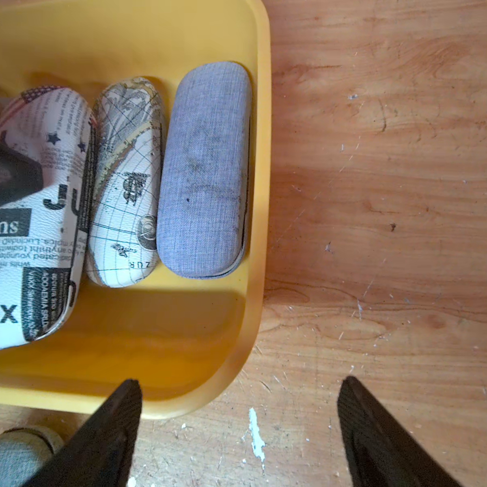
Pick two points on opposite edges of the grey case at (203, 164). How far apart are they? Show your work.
True size ≈ 15.3 cm
Endpoints: (199, 278), (208, 64)
Size in the image = √((208 − 199)² + (278 − 64)²) = 214 px
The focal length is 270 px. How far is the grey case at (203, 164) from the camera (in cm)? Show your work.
Depth = focal length × true size ÷ size in the image = 270 × 15.3 ÷ 214 = 19.3 cm
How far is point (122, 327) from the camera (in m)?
0.21
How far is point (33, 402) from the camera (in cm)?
13.6
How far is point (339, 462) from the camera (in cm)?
16.9
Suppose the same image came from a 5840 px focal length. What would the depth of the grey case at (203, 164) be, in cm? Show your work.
Depth = focal length × true size ÷ size in the image = 5840 × 15.3 ÷ 214 = 417.5 cm
